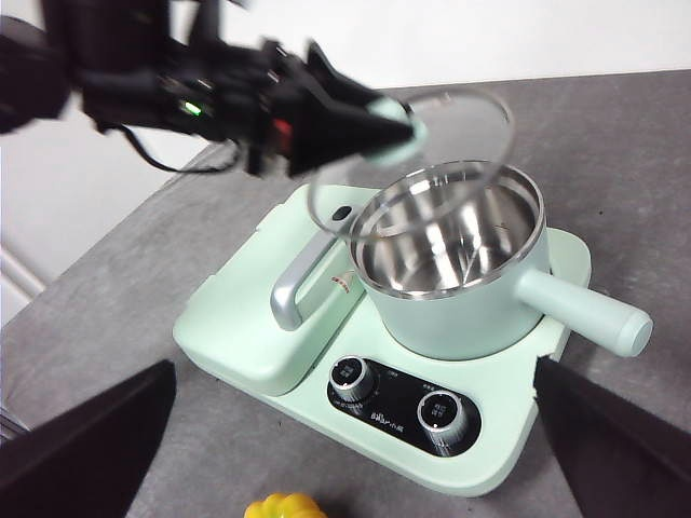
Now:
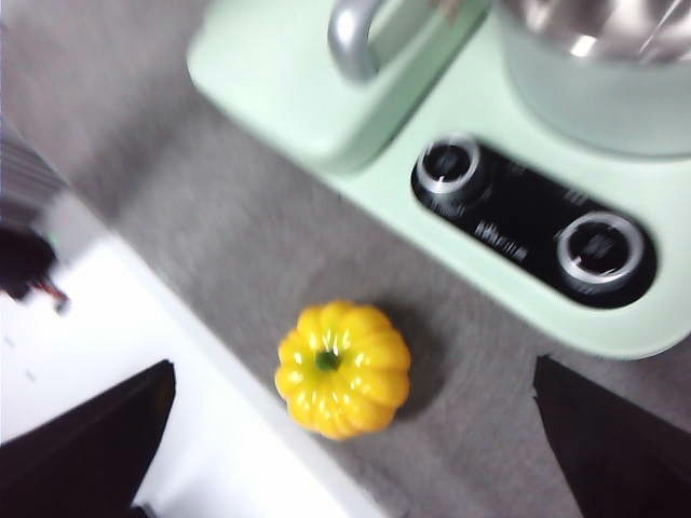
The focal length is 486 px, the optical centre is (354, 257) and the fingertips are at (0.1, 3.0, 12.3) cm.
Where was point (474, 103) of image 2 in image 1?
[365, 337]
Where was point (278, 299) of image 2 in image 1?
[227, 514]
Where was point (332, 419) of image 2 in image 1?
out of view
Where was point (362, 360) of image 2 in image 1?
out of view
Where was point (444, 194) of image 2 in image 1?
[347, 394]
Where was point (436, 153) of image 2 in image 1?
[340, 367]
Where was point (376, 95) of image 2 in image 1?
[301, 335]
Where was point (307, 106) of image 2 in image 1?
[256, 346]
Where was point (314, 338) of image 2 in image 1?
out of view
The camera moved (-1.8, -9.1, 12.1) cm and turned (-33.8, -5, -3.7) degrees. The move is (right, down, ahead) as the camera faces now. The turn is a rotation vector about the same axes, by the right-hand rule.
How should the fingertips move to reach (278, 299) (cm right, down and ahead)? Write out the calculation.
In image 1: (227, 514)
Lens distortion: small
Corrected for the turn = (227, 514) rotated by (33.8, 5, 3.7) degrees = (278, 199)
Disparity in y = 199 − 299 = -100 px
Pixels from centre = 199 − 257 = -58 px
Depth = (focal length × move down − pixels from centre × move ahead) / disparity = (486 × (-9.1) − (-58) × 12.1) / (-100) = (-4422.6 − (-701.8)) / (-100) = -3720.8 / (-100) = 37.2 cm
Right of the camera = (x − centre x) × depth / focal length = (278 − 354) × 37.2 / 486 = -5.8 cm
Down from the camera = (y − centre y) × depth / focal length = (299 − 257) × 37.2 / 486 = 3.2 cm
From the fingertips = (right, down, depth) − fingertips = (-5.8, 3.2, 37.2) − (0.1, 3.0, 12.3) = (-5.9, 0.2, 24.9) cm
If I closed now, would that point be between the fingertips? no
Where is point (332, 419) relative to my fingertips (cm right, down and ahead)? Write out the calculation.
In image 1: out of view, so can't triangulate
Depth ≈ 27.4 cm
Right of the camera = (x − centre x) × depth / focal length = (332 − 354) × 27.4 / 486 = -1.2 cm
Down from the camera = (y − centre y) × depth / focal length = (419 − 257) × 27.4 / 486 = 9.1 cm
From the fingertips = (right, down, depth) − fingertips = (-1.2, 9.1, 27.4) − (0.1, 3.0, 12.3) = (-1.3, 6.1, 15.1) cm
If I closed now, would that point be between the fingertips? no
